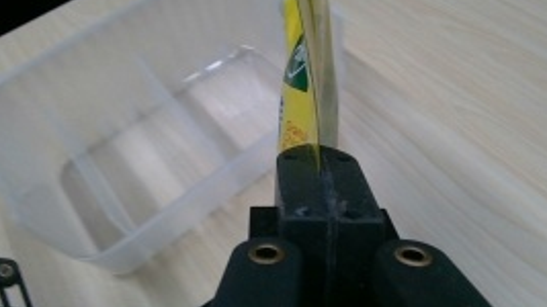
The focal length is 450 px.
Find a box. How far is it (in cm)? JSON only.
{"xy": [125, 127], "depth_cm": 38.5}
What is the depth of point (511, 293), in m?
0.267
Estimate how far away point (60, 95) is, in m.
0.337
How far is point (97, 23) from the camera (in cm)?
32.9
